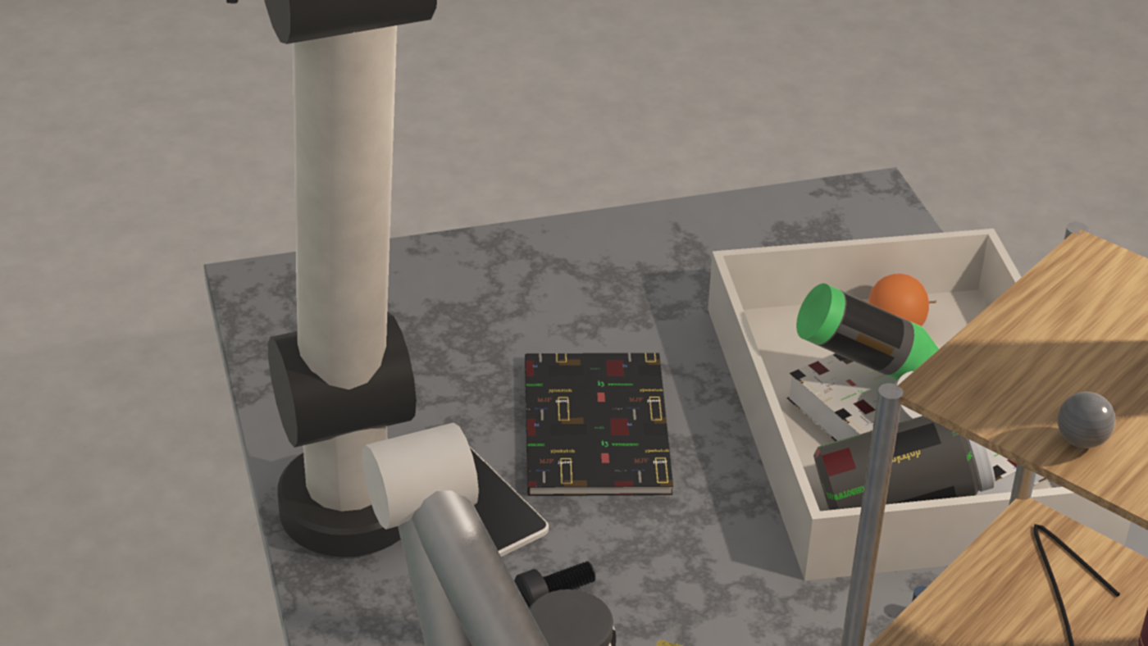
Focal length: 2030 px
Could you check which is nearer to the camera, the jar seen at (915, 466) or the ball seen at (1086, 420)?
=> The ball is nearer.
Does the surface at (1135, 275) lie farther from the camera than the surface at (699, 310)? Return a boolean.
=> False
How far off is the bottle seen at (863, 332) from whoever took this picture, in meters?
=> I'd say 1.89 m.
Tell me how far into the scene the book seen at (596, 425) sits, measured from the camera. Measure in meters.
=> Its depth is about 1.95 m.
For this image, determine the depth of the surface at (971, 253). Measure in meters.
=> I'd say 2.12 m.
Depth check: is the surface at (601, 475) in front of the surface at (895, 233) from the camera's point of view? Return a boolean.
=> True
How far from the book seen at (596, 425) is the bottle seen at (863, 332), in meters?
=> My estimate is 0.27 m.
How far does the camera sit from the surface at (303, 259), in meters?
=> Maybe 1.62 m.
